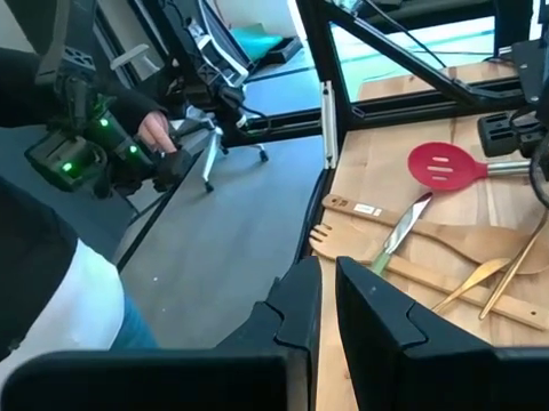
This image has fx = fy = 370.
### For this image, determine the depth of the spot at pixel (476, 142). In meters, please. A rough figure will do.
0.56 meters

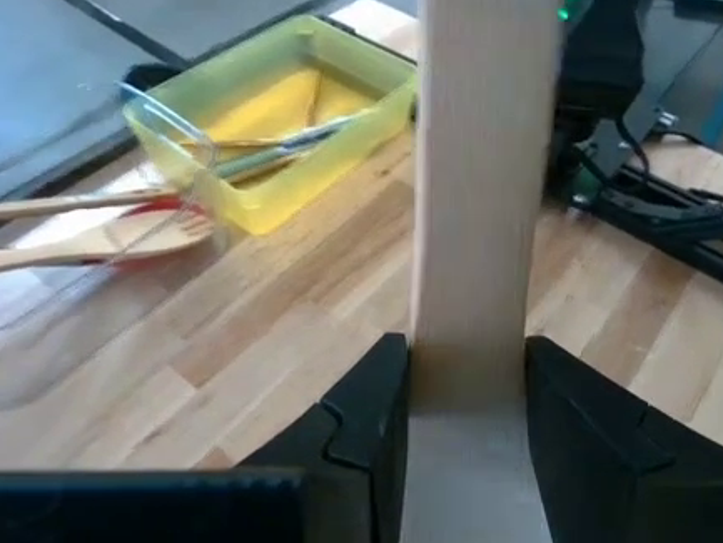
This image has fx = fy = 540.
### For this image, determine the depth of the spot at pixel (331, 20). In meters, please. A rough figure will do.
0.75 meters

